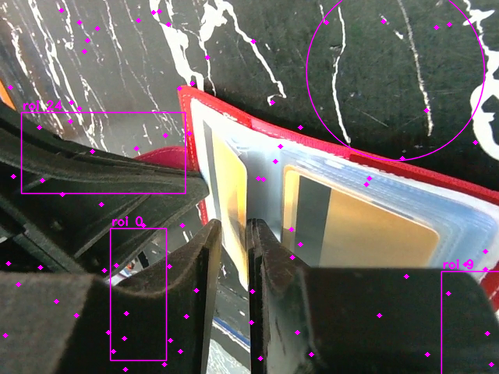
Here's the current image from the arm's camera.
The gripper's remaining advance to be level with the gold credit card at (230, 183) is 22 mm.
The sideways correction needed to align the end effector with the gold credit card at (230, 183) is 2 mm left.
